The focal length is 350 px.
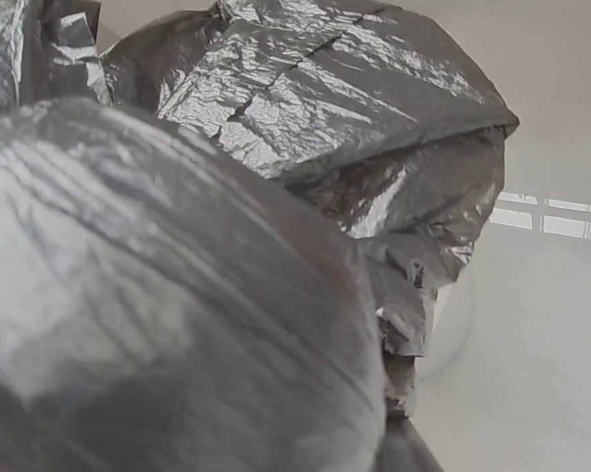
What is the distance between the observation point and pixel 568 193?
0.996ft

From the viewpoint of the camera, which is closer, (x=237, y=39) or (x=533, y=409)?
(x=237, y=39)

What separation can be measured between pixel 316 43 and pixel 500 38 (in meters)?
0.460

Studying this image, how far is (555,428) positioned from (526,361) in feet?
0.235

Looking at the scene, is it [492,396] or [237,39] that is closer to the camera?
[237,39]

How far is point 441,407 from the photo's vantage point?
32.0 centimetres

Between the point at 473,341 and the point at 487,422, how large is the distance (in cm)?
8.3

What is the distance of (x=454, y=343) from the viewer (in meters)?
0.326

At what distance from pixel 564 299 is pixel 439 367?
0.145 metres

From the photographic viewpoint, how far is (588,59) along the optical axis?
321 mm

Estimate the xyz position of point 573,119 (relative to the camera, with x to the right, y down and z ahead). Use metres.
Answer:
(0.324, -0.137, 0.318)

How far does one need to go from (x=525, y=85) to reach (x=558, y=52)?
0.076 m

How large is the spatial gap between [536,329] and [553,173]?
174 mm

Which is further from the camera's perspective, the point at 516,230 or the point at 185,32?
the point at 516,230

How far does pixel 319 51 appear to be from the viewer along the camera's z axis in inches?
4.82

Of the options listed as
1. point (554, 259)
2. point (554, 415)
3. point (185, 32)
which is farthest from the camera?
point (554, 259)

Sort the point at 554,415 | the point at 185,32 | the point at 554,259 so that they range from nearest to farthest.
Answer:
the point at 185,32 < the point at 554,415 < the point at 554,259

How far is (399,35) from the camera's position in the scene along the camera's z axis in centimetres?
12.0

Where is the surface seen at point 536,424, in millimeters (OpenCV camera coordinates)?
(219, 184, 260)

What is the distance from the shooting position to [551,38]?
14.18 inches

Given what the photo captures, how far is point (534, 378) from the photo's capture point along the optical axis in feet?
0.903

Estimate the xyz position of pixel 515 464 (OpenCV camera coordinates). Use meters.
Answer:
(0.199, 0.224, 0.258)

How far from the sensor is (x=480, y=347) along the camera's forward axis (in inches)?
12.47
